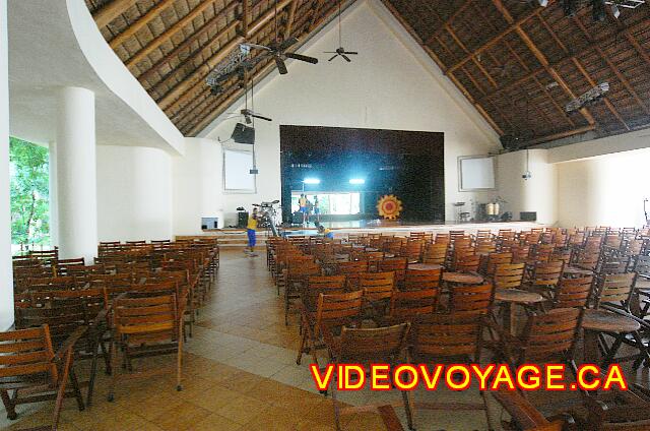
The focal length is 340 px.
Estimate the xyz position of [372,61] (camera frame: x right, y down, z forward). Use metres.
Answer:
(2.41, -7.84, 17.09)

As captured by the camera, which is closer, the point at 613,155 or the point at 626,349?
the point at 626,349

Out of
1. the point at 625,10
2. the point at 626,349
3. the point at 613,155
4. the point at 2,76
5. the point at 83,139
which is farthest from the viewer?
the point at 613,155

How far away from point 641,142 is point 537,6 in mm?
6852

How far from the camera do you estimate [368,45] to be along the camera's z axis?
17.0 meters

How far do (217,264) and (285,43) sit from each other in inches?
214

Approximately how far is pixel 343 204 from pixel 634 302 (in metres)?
18.0

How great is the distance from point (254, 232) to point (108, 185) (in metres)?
4.93

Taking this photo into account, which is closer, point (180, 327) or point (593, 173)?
point (180, 327)

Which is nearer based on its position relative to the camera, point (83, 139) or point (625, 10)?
point (83, 139)

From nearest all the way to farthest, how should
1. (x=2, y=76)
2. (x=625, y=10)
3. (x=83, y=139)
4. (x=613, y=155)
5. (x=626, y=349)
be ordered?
(x=2, y=76) < (x=626, y=349) < (x=83, y=139) < (x=625, y=10) < (x=613, y=155)

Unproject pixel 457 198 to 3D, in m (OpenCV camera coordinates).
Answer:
(7.33, -0.93, 18.55)

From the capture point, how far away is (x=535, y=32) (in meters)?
13.0

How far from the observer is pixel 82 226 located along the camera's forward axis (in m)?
6.07

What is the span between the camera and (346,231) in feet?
46.2

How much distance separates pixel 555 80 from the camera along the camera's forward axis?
13.9 meters

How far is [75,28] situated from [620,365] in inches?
276

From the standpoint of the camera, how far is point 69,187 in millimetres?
5906

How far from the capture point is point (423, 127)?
59.5ft

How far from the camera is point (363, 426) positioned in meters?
2.36

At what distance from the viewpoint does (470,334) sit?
95.8 inches

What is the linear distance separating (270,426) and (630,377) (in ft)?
10.4

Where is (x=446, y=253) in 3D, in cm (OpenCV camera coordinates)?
(241, 75, 665)
